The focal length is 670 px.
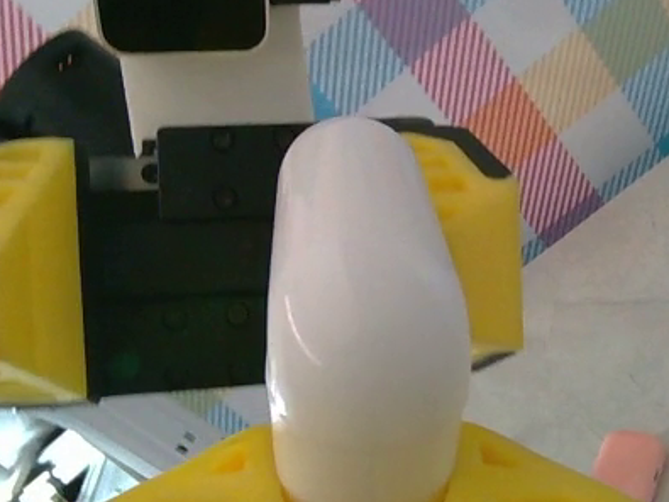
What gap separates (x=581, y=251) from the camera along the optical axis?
698 mm

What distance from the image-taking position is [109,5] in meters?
0.158

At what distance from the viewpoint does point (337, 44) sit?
0.696 metres

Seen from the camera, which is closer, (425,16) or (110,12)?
(110,12)

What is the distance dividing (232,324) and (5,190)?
0.194ft

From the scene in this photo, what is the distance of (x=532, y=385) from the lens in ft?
2.000

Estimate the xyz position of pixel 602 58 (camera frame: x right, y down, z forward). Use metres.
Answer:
(0.300, -0.216, 0.726)

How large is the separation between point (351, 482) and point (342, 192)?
31 millimetres

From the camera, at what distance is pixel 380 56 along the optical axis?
0.704 metres

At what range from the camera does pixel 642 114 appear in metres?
0.756

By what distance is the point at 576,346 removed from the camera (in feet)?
1.980

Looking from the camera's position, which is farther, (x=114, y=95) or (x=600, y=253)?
(x=600, y=253)

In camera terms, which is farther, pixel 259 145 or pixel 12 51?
pixel 12 51

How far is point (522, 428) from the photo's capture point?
22.86 inches

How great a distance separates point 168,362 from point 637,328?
20.22 inches

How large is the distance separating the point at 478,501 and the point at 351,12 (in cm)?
67.2

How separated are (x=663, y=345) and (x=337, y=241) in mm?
544

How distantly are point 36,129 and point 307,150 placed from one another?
0.611 ft

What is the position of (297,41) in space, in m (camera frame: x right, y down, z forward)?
(-0.010, -0.056, 0.175)

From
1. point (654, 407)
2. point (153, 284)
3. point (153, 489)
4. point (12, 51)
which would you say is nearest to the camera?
point (153, 489)

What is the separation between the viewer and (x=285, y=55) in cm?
17.6

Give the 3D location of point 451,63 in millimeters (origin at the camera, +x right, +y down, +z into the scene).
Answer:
(128, -204, 714)

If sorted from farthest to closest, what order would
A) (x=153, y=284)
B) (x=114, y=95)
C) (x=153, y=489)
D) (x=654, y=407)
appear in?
1. (x=654, y=407)
2. (x=114, y=95)
3. (x=153, y=284)
4. (x=153, y=489)
